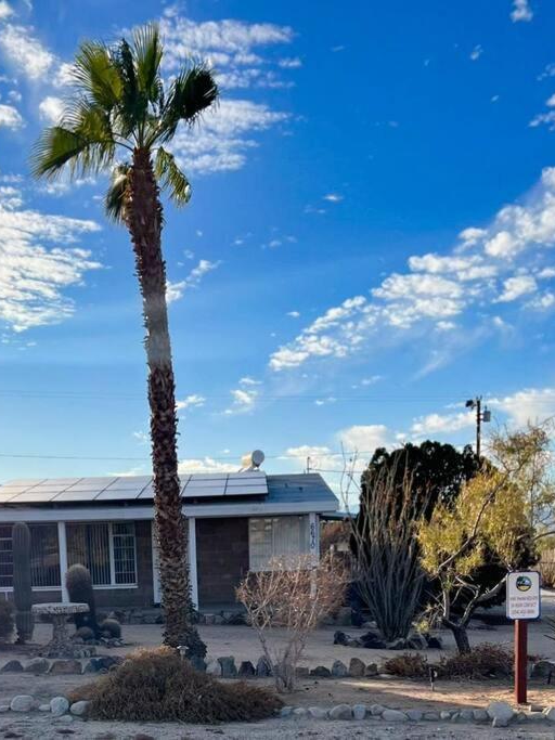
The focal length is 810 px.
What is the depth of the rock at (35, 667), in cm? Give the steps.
Opposite edges: (24, 665), (49, 667)
Real span ≈ 35.4 cm
Span in pixels = sqrt((49 - 24)^2 + (667 - 665)^2) = 25 px
Distance from the camera = focal length * real span / span in pixels = 810 * 35.4 / 25 = 1147.0 cm
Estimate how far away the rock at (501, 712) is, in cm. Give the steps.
Opposite edges: (486, 712), (515, 712)
Real span ≈ 28.2 cm
Span in pixels = 515 - 486 = 29 px
Distance from the camera = focal length * real span / span in pixels = 810 * 28.2 / 29 = 787.7 cm
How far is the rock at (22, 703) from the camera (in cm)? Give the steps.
Opposite edges: (9, 703), (36, 703)
Real span ≈ 28.4 cm
Span in pixels = 36 - 9 = 27 px
Distance from the camera = focal length * real span / span in pixels = 810 * 28.4 / 27 = 852.0 cm
